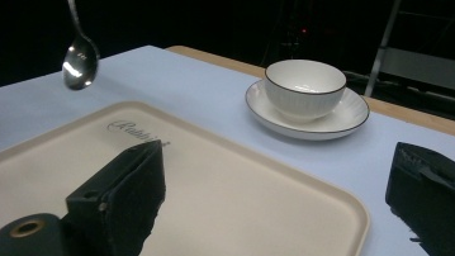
The bowl @ column 304, row 83 — how wide is it in reality?
Probably around 100 mm.
How far does the tray @ column 260, row 230 lie from the point of view of this shot?
255 mm, roughly.
